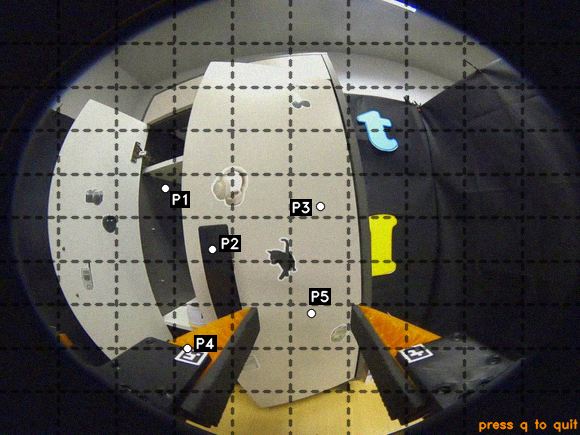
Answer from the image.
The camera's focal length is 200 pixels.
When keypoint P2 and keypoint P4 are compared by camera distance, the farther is keypoint P2.
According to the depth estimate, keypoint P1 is 48.2 cm from the camera.
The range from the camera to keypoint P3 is 28.2 cm.
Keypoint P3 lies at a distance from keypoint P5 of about 19.2 cm.
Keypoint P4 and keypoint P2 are 17.2 cm apart.
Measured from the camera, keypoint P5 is 27.0 cm away.
